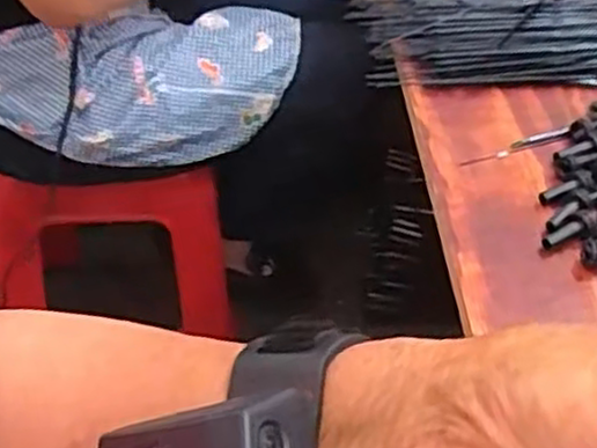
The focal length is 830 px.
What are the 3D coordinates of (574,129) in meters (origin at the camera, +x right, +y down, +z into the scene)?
(0.215, -0.074, 0.647)

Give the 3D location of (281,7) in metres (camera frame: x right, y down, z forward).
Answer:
(-0.020, -0.263, 1.013)

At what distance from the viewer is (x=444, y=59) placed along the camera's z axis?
72.5cm

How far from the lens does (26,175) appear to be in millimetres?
1006

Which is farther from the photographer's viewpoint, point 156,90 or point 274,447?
point 156,90

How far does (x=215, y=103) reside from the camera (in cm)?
94.5

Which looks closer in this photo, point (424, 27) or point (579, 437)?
point (579, 437)

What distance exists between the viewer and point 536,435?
200 millimetres

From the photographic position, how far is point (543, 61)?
715 millimetres

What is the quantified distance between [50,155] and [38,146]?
0.86 inches

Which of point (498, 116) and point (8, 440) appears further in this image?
point (498, 116)

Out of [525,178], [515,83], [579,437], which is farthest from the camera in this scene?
[515,83]

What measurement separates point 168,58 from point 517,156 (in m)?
0.459

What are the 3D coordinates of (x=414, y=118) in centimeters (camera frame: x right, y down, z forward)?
(9.4, -8.5, 67.0)

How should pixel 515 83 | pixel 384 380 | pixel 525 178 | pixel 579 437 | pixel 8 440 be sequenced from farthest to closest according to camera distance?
1. pixel 515 83
2. pixel 525 178
3. pixel 8 440
4. pixel 384 380
5. pixel 579 437

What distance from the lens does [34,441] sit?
289 millimetres

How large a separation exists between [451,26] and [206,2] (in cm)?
39.1

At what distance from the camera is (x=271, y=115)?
0.965 m

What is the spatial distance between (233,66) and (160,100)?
9.2 cm

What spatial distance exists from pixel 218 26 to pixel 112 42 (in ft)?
0.413

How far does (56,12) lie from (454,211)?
466 millimetres

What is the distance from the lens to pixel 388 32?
2.413ft

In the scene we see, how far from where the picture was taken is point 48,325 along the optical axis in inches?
12.56
